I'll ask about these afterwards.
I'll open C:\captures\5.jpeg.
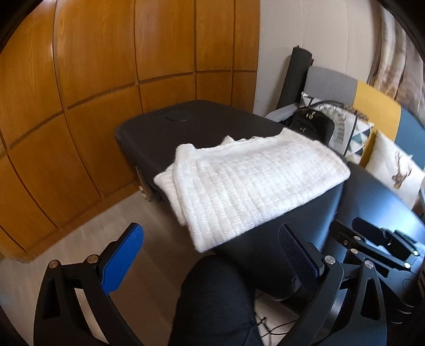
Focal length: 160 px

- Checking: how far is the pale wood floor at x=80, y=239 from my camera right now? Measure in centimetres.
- Depth: 69.5 centimeters.
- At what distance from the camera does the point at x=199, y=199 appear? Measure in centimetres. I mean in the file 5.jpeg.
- Roughly 29.0 centimeters from the viewpoint.
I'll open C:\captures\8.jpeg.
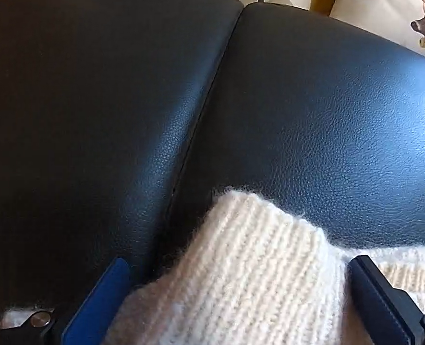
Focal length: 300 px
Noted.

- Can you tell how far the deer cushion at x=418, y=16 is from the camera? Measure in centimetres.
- Its depth is about 52.0 centimeters.
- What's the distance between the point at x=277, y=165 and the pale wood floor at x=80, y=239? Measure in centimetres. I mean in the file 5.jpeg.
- Best guess: 108.0 centimeters.
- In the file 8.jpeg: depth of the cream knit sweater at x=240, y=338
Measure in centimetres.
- Approximately 8.9 centimeters.
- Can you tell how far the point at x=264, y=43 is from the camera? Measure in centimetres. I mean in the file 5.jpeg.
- 107.5 centimeters from the camera.
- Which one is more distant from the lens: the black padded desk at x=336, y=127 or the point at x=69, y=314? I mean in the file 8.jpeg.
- The black padded desk at x=336, y=127 sits farther back.
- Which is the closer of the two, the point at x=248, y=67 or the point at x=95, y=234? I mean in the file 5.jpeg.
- It's the point at x=95, y=234.
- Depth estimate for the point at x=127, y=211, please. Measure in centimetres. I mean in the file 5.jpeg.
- The point at x=127, y=211 sits about 88.6 centimeters away.
